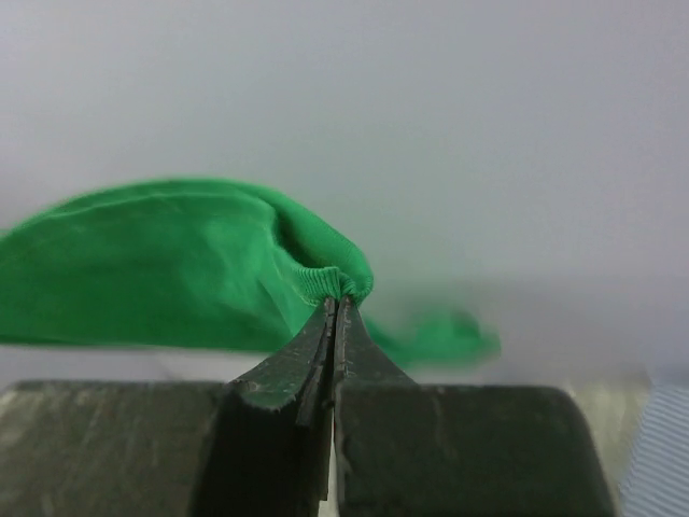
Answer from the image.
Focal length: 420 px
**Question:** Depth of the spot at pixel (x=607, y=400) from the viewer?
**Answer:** 575 millimetres.

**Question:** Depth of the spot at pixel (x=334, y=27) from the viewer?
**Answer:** 344 millimetres.

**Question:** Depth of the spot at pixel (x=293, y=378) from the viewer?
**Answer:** 79 millimetres.

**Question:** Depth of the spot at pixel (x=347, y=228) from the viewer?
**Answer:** 510 millimetres.

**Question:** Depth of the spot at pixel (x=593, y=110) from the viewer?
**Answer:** 344 millimetres.

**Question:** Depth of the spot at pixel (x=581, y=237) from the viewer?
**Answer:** 442 millimetres.

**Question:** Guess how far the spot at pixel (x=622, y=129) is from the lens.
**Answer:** 350 millimetres.

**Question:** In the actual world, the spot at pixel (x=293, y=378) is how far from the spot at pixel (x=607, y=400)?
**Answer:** 637 millimetres.

